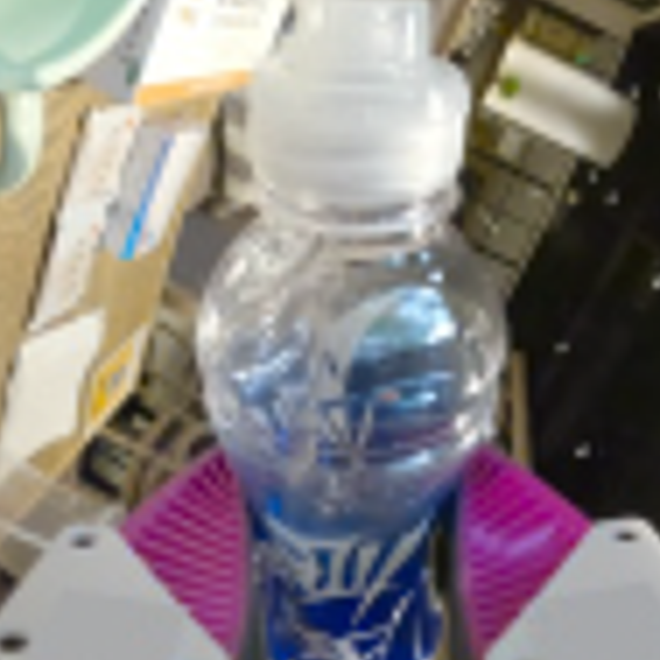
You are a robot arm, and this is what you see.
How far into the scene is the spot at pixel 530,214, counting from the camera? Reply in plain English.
That's 20.1 ft.

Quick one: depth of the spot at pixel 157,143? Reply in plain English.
I'd estimate 1.2 ft.

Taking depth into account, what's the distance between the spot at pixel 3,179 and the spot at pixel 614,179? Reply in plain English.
It's about 18.8 ft.

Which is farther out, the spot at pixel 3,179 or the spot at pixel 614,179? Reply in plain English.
The spot at pixel 614,179 is the more distant one.

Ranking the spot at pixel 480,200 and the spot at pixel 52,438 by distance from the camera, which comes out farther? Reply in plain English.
That's the spot at pixel 480,200.

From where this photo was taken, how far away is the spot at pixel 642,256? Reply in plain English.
Around 14.8 ft.

